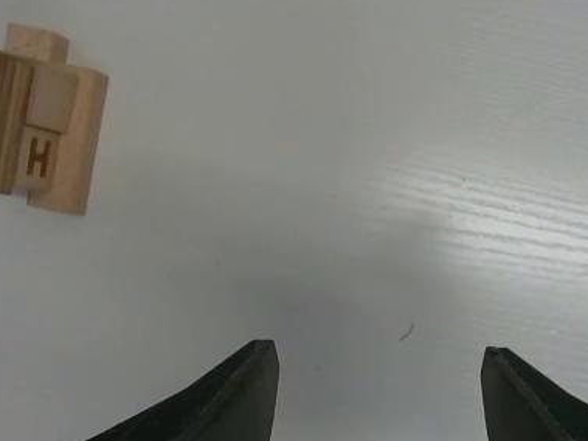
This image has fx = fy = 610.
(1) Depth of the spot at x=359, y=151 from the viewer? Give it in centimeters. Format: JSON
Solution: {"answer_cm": 31.5}
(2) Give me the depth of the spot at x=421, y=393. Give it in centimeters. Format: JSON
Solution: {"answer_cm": 30.4}
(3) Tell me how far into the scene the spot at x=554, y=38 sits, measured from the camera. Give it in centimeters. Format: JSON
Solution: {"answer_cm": 29.7}
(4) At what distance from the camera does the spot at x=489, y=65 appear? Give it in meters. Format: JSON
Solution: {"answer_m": 0.303}
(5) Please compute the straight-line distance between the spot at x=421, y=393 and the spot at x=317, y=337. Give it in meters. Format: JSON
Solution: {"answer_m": 0.061}
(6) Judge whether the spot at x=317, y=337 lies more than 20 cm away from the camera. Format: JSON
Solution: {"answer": true}
